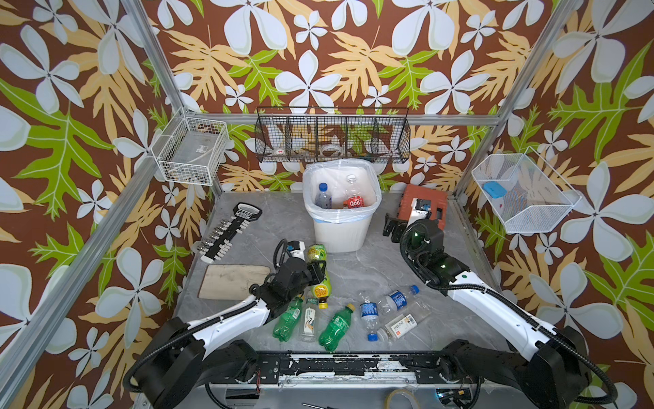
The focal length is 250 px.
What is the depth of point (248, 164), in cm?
114.0
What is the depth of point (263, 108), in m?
0.93
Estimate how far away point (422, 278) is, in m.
0.58
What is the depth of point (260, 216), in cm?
114.1
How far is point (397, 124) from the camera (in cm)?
93.9
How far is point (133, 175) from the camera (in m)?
0.70
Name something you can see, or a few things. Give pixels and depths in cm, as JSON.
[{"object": "black base rail", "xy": [281, 368], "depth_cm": 76.3}, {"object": "clear tape roll", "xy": [330, 149], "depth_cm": 99.7}, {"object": "black screwdriver bit holder", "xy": [212, 250], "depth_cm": 101.4}, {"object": "blue cap water bottle", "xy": [396, 300], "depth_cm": 84.3}, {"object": "white wire basket", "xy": [189, 150], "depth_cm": 86.5}]
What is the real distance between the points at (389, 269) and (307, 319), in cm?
37.8
